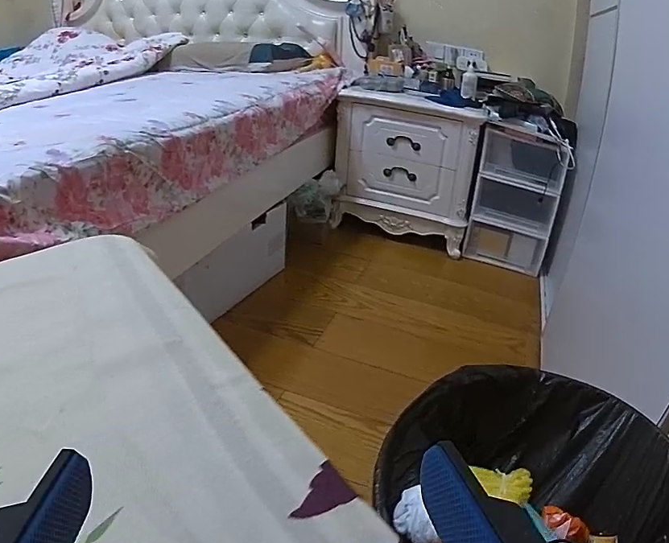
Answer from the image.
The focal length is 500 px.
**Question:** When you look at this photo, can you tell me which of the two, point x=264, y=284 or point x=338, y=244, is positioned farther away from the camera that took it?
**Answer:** point x=338, y=244

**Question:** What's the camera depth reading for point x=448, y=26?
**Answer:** approximately 1.88m

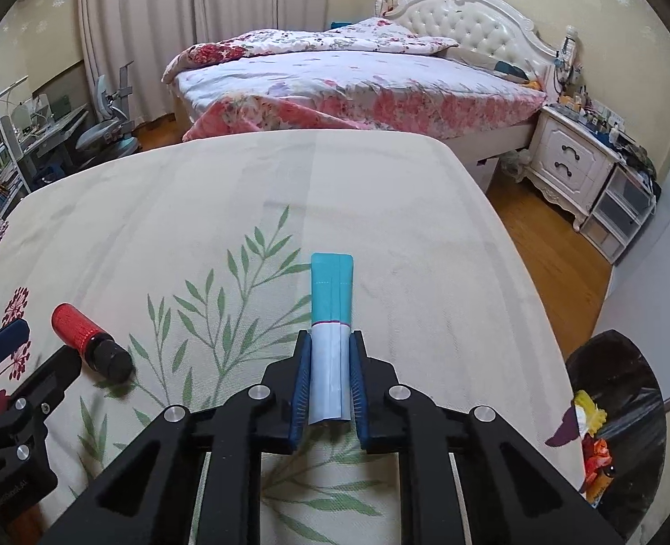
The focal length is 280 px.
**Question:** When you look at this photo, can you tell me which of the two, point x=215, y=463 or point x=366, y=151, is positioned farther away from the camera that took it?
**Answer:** point x=366, y=151

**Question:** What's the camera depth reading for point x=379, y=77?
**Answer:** approximately 0.58m

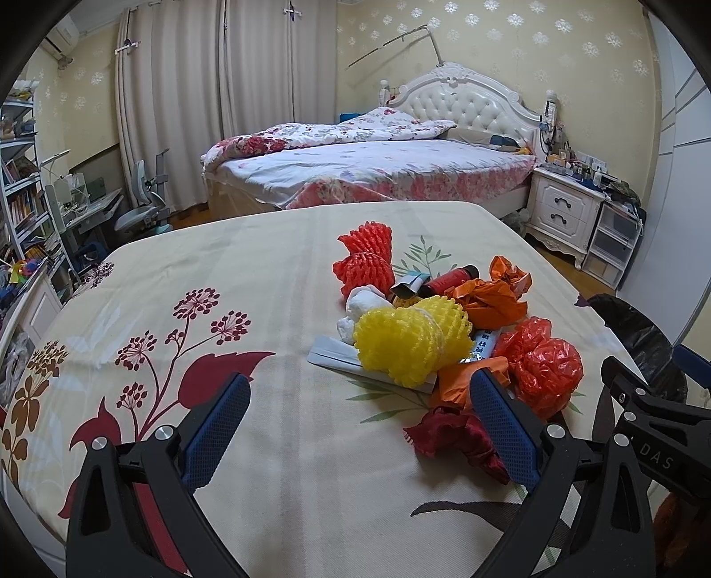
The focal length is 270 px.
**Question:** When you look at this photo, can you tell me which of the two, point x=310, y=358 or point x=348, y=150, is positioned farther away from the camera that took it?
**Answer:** point x=348, y=150

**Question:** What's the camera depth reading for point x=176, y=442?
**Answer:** approximately 0.06m

